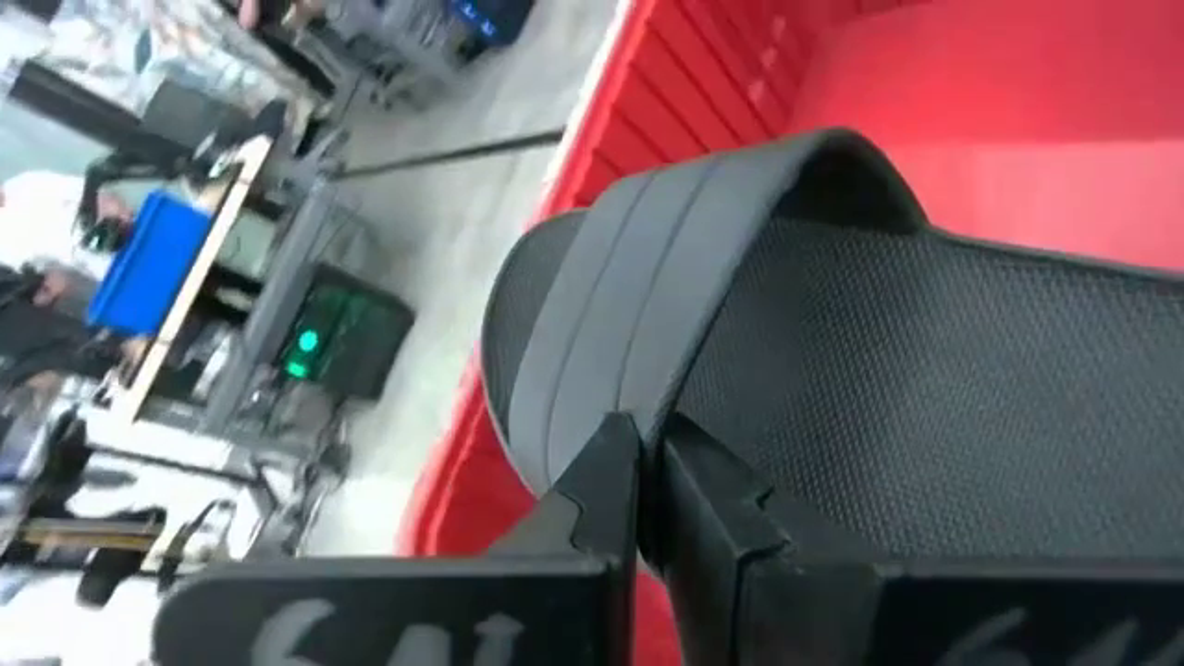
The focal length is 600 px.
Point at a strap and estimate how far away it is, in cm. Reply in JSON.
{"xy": [676, 221], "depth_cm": 11.8}
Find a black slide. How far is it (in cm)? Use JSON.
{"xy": [931, 372], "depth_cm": 12.9}
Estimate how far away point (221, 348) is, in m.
2.471
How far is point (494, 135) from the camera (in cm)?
263.2
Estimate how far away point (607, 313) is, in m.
0.121
